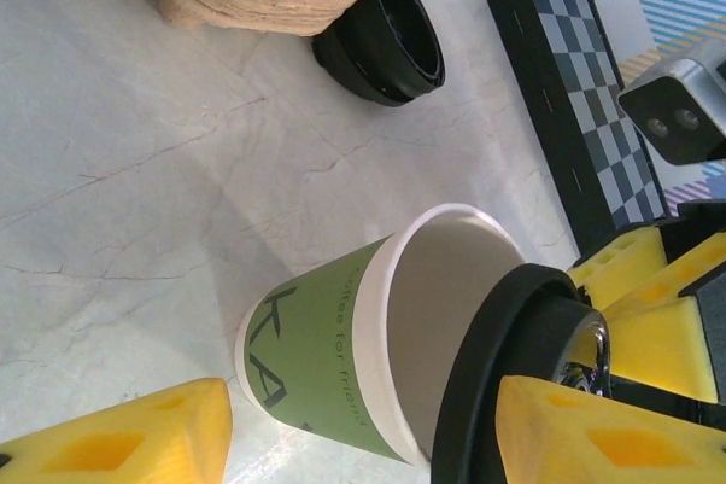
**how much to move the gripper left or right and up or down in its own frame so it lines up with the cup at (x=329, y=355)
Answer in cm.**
left: 1.0 cm, then down: 2.8 cm

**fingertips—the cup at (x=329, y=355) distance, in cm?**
5.4 cm

